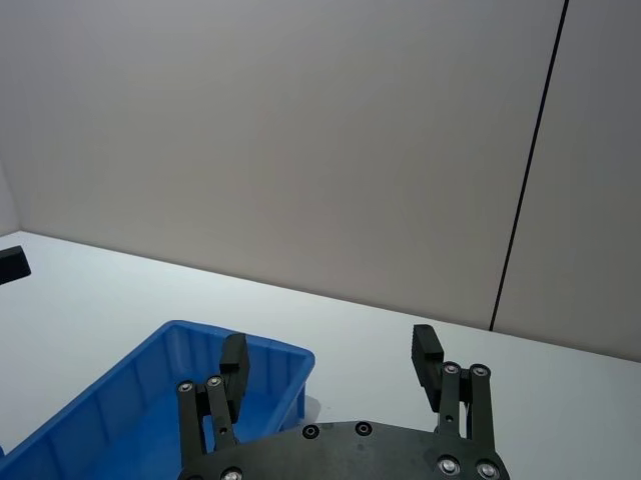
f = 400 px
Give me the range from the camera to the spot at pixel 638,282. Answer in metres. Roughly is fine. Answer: Roughly 0.48 m from the viewpoint.
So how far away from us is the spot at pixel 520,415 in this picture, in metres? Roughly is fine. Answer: The spot at pixel 520,415 sits about 0.43 m away.
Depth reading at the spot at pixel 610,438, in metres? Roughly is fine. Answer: The spot at pixel 610,438 sits about 0.40 m away.
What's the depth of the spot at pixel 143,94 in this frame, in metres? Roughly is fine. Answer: The camera is 0.64 m from the spot at pixel 143,94.
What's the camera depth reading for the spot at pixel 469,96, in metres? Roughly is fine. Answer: Maybe 0.48 m.
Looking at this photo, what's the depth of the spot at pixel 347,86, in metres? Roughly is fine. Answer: The depth is 0.53 m.
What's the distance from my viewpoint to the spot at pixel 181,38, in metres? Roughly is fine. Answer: About 0.59 m.
